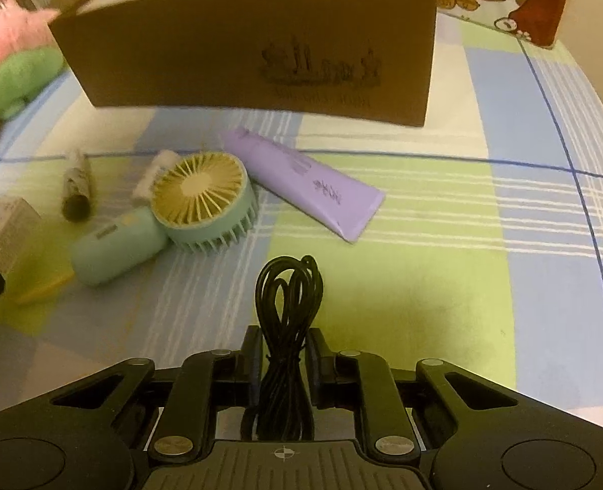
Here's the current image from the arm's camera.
**Question:** distance from camera to the surface at (559,471) (centimeters)? Roughly is fine.
**Answer:** 4

**Question:** Is the surface at (444,4) more in the foreground than the surface at (571,137)? Reply YES or NO.
**Answer:** NO

**Question:** How far do you reckon the surface at (383,177) is from the surface at (571,137) (centimeters)? Roughly is fine.
**Answer:** 18

**Question:** Give me the depth of the surface at (288,219). (Unit: centimeters) Roughly is fine.
**Answer:** 24

**Question:** camera to the surface at (291,61) distance pls
(Unit: centimeters) Roughly is fine.
**Answer:** 25

**Question:** The surface at (290,344) or the surface at (383,177), which one's closer?
**Answer:** surface at (290,344)

**Question:** If I drew a straight line from the surface at (444,4) to the surface at (288,219), how long would it be (centimeters)? Roughly is fine.
**Answer:** 35

